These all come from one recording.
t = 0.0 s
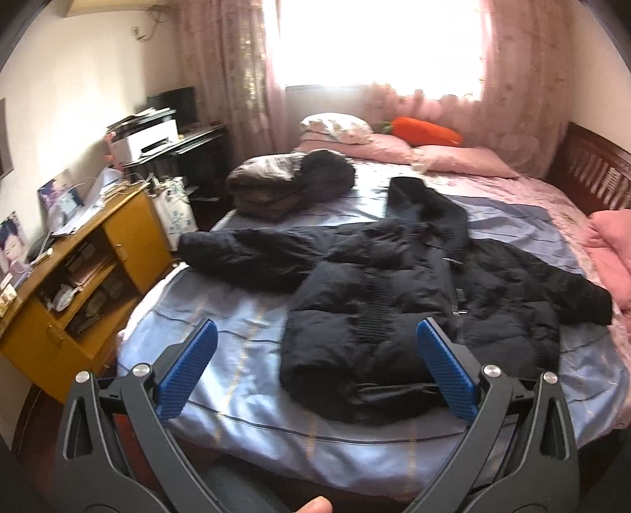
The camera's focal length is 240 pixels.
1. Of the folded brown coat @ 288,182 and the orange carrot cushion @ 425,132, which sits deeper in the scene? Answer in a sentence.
Between the orange carrot cushion @ 425,132 and the folded brown coat @ 288,182, the one that lies farther from the camera is the orange carrot cushion.
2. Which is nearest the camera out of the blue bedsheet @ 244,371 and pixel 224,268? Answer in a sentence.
For the blue bedsheet @ 244,371 versus pixel 224,268, closer to the camera is the blue bedsheet @ 244,371.
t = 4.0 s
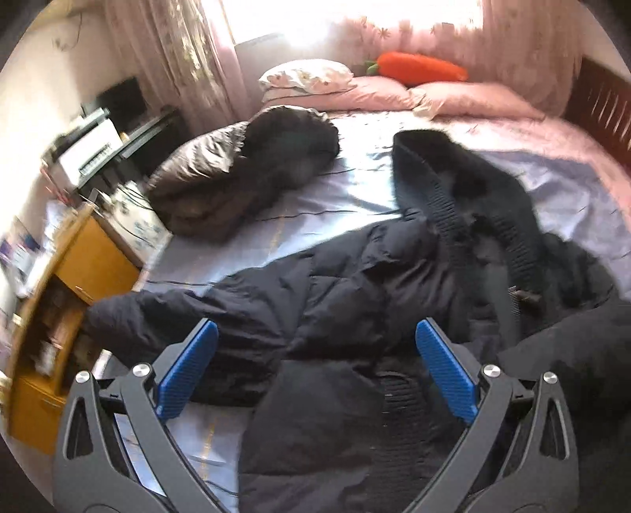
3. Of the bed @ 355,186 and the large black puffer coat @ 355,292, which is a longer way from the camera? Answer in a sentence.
Of the bed @ 355,186 and the large black puffer coat @ 355,292, the camera is farther from the bed.
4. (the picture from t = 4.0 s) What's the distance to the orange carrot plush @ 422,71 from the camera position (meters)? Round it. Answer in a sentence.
The z-distance from the camera to the orange carrot plush @ 422,71 is 0.82 meters.
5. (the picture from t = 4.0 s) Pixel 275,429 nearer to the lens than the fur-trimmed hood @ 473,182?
Yep
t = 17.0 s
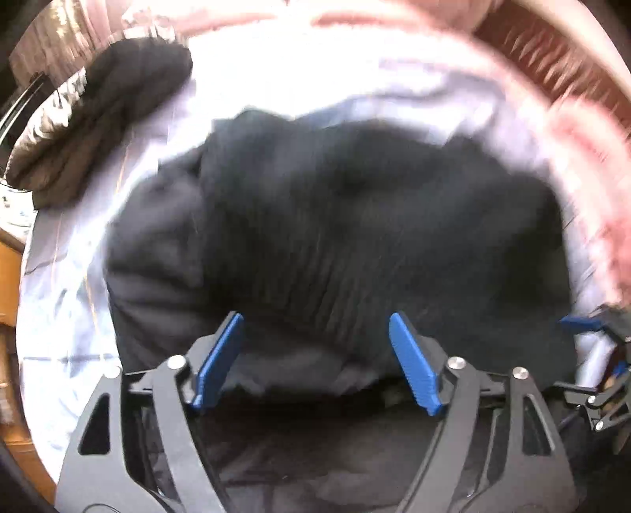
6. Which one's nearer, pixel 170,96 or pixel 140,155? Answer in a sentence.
Measured from the camera, the closer of pixel 170,96 and pixel 140,155 is pixel 140,155.
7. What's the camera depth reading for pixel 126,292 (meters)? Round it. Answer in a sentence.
Looking through the camera, pixel 126,292 is about 0.13 meters away.
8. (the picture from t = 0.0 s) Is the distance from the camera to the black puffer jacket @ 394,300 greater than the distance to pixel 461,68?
Nope
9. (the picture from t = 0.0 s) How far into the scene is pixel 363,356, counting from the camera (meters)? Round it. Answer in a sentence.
Seen from the camera, pixel 363,356 lies at a depth of 0.35 meters.
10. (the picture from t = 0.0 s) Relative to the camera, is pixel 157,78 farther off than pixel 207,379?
Yep
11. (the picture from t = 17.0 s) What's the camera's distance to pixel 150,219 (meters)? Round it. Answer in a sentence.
The depth of pixel 150,219 is 0.15 meters.
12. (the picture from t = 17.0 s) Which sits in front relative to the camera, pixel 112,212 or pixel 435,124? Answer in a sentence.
Between pixel 112,212 and pixel 435,124, the lens is nearest to pixel 112,212.
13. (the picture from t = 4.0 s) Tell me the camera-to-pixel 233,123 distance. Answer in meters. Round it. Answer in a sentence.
Measured from the camera, pixel 233,123 is 1.25 meters away.
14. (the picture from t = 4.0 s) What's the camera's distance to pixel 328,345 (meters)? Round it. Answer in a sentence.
The z-distance from the camera to pixel 328,345 is 0.22 meters.
